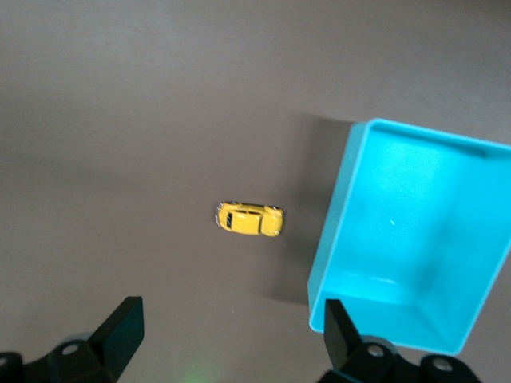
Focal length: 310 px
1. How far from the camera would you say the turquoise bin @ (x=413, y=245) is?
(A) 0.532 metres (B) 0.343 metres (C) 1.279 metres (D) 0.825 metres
A
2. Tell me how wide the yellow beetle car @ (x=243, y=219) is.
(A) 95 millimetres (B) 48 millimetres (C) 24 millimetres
B
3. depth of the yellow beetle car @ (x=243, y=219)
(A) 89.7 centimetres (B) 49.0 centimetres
B
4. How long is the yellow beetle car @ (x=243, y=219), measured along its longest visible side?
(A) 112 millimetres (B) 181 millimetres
A
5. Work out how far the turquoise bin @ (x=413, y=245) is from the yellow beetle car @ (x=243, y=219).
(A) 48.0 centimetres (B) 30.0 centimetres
B
